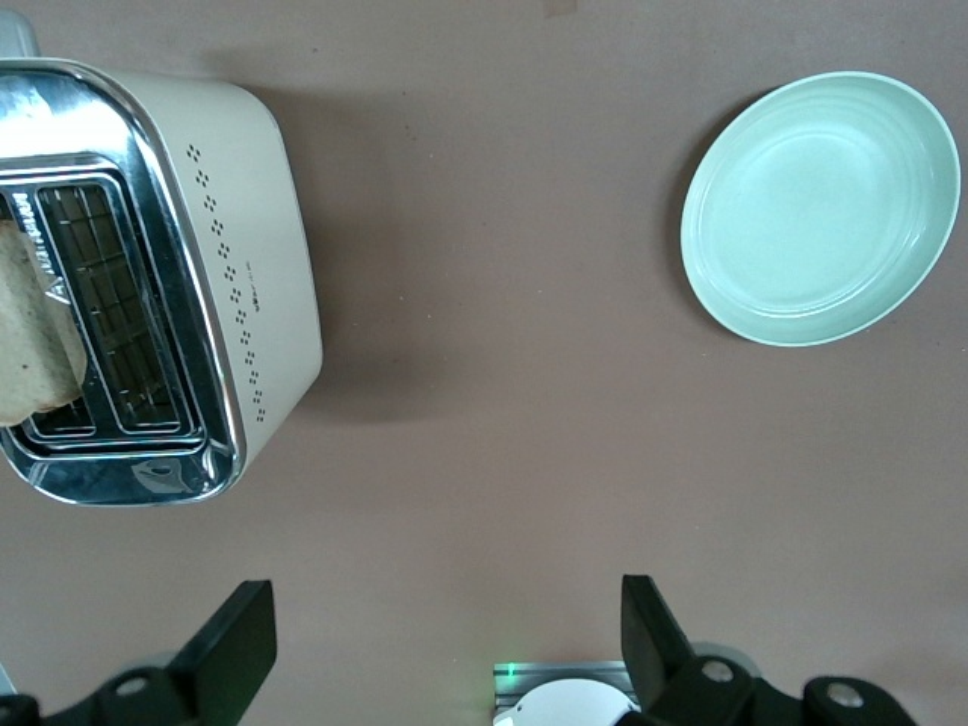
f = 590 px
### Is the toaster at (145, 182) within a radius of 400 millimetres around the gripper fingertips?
Yes

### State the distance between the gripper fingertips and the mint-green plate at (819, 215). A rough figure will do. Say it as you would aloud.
Four hundred twenty-eight millimetres

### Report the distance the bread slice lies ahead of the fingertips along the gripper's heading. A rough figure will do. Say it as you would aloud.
One hundred sixty-four millimetres

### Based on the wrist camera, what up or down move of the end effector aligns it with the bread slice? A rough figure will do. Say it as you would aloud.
Up: fifty-nine millimetres

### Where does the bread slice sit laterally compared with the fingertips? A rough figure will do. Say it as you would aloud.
Left: two hundred thirty-nine millimetres

